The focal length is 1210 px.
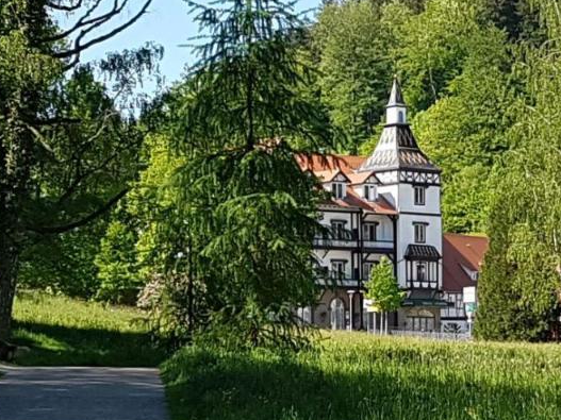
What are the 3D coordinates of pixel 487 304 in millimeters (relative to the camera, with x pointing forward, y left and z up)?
(54162, -9354, -4305)

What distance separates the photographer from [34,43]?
988 inches

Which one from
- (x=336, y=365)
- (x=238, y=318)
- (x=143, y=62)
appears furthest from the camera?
(x=143, y=62)

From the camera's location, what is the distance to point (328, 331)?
149ft

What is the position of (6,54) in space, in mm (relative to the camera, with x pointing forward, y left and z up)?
(22581, 4902, 2803)

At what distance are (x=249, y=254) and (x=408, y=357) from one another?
3384 mm

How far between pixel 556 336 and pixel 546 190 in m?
19.1

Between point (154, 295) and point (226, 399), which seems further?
point (154, 295)

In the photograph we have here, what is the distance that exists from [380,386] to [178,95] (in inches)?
478

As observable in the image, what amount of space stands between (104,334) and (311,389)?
17830 mm

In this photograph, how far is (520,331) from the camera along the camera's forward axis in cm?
5330

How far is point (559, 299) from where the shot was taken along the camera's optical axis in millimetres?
53210

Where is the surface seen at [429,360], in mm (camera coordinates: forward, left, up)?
(20739, -2574, -2620)

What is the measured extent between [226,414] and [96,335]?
18.3 m

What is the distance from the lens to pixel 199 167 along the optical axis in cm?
2269

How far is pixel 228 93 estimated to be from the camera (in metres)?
22.5

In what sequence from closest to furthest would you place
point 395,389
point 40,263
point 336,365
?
point 395,389 < point 336,365 < point 40,263

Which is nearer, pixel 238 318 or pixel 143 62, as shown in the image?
pixel 238 318

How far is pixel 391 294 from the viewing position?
74629 mm

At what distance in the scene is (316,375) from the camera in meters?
15.4

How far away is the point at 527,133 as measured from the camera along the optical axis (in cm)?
4165

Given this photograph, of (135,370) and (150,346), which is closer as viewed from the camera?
(135,370)

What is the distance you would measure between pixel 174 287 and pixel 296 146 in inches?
153
